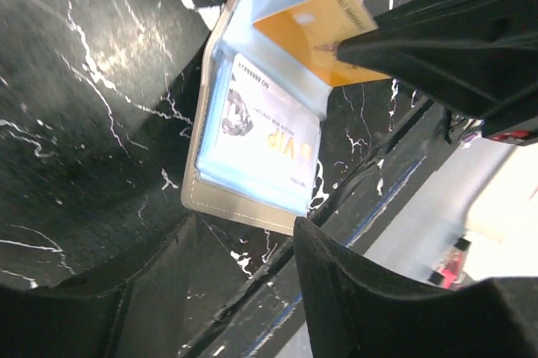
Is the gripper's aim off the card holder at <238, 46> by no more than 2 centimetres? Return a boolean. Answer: False
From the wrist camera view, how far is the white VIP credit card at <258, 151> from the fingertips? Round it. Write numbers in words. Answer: Four centimetres
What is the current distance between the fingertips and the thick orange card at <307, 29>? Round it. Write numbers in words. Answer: Ten centimetres
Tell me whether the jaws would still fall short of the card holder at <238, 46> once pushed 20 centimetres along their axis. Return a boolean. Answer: False
